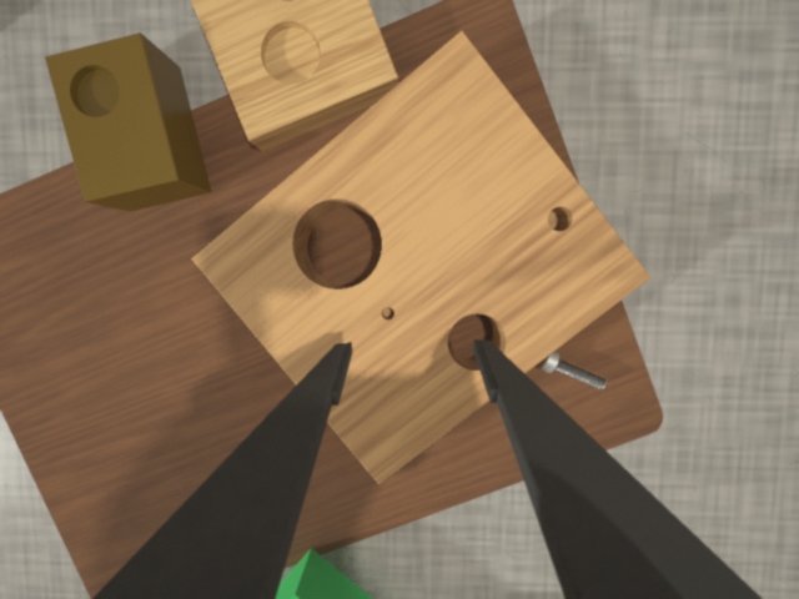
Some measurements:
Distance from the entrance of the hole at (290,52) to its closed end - 0.005 m
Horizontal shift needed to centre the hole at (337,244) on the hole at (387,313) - 0.038 m
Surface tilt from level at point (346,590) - 90 degrees
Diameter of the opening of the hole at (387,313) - 0.006 m
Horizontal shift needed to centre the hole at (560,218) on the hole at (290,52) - 0.139 m
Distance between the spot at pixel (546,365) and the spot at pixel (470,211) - 0.083 m
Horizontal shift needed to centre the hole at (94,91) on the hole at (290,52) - 0.083 m
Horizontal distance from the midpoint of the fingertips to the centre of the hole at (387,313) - 0.014 m
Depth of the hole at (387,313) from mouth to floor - 0.010 m
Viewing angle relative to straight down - 5 degrees
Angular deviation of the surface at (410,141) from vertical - 90 degrees
